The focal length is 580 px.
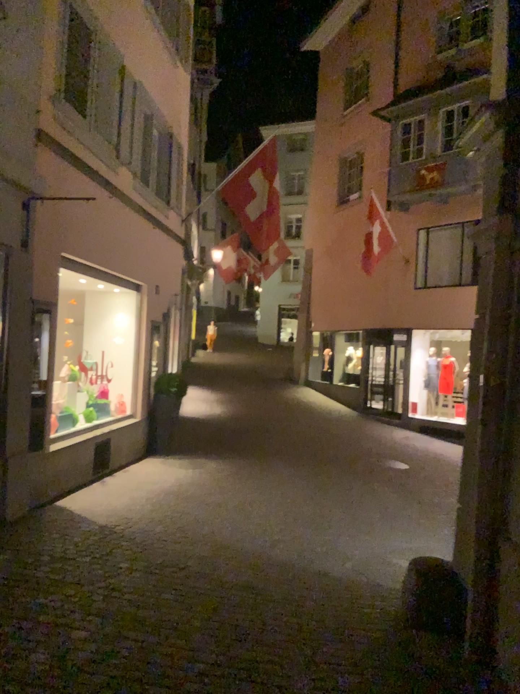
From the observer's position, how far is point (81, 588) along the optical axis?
389 centimetres

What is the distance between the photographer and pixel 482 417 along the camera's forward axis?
3500 millimetres

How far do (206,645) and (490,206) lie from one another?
327 cm

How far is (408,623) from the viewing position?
3725mm

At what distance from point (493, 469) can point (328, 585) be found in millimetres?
1791

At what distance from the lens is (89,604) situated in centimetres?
367

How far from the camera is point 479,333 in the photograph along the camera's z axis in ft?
11.9

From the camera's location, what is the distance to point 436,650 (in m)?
3.42

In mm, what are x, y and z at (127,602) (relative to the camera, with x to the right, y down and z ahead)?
(-858, 1708, 3783)

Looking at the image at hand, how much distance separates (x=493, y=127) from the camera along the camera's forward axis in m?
3.79

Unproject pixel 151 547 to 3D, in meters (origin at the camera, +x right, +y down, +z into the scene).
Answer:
(-0.90, 1.74, 4.85)

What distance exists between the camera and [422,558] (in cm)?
396

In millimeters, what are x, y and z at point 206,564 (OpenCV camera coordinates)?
(-426, 1799, 4660)

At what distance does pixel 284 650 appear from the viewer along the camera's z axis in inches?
134
